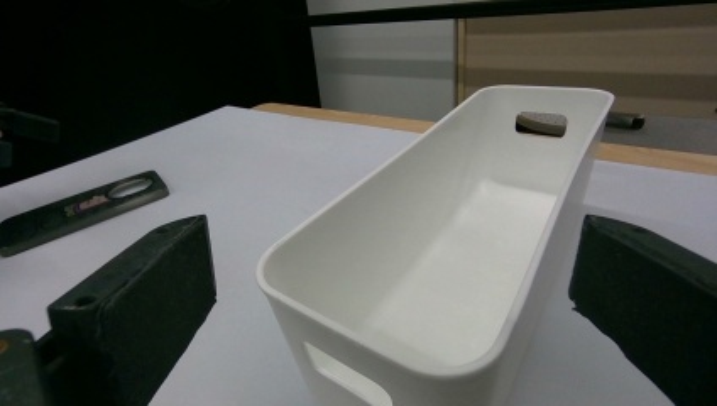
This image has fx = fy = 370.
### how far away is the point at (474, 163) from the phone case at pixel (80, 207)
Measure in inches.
16.9 inches

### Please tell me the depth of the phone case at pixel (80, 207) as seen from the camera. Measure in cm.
41.2 centimeters

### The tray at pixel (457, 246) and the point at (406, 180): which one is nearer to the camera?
the point at (406, 180)

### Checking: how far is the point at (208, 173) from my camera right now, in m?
0.472 meters

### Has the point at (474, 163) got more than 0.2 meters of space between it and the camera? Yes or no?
yes

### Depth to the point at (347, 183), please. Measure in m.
0.401 meters

